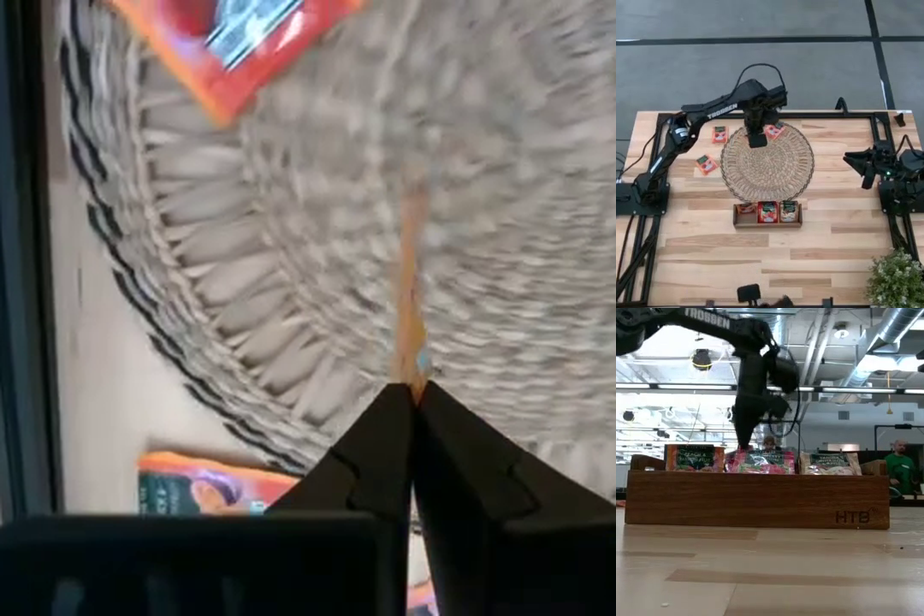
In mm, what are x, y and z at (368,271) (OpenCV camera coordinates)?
(24, -14, 210)

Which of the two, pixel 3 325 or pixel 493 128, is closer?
pixel 493 128

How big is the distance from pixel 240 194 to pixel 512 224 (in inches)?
3.92

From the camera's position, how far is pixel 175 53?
0.184 metres

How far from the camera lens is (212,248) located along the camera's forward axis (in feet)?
0.712

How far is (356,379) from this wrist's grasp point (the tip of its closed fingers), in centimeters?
12.3

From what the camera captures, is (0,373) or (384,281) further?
(0,373)

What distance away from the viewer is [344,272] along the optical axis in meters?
0.212

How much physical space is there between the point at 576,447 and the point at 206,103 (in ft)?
0.659

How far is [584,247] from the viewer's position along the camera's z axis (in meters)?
0.193

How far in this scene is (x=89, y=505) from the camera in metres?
0.288

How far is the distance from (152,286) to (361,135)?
0.102 metres

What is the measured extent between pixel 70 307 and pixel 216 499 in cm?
11.2

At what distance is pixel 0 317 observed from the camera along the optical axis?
23.7 centimetres

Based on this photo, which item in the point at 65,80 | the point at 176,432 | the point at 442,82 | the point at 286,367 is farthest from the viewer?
the point at 176,432

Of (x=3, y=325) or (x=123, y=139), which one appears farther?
(x=3, y=325)

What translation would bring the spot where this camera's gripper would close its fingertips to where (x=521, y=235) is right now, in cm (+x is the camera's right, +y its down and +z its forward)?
(5.6, -4.7, 8.7)

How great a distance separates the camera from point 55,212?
225mm

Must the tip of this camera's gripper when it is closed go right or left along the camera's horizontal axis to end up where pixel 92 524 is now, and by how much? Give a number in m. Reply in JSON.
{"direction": "left", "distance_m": 0.035}

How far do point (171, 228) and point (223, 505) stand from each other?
0.455 ft

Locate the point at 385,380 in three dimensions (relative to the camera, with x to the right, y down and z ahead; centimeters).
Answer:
(3.3, 3.0, 22.9)

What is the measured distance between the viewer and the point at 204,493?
27.1cm

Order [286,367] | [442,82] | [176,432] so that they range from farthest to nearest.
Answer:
1. [176,432]
2. [286,367]
3. [442,82]

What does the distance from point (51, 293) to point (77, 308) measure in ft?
0.039

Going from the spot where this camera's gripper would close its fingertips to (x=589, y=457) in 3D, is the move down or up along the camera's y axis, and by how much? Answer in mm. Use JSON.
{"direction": "down", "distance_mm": 45}

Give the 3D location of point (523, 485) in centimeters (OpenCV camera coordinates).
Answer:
(2.5, 2.1, 6.3)

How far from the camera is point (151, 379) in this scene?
250 millimetres
